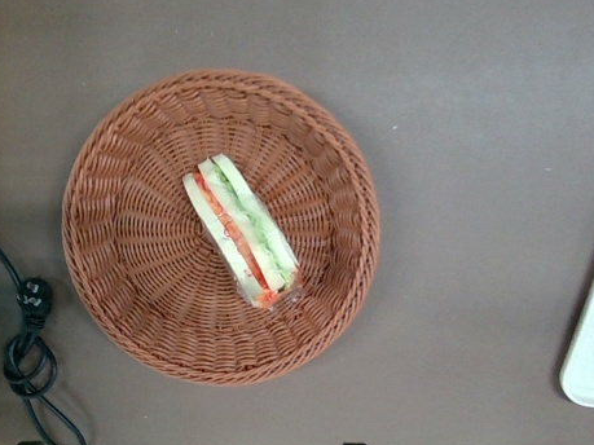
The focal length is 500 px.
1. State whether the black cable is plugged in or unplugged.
unplugged, with its plug lying loose
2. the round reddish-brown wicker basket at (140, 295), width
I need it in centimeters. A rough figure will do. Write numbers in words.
twenty-nine centimetres
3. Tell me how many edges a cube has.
A cube has twelve edges.
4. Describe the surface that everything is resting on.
a plain grey-brown flat surface
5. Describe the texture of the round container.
woven wicker
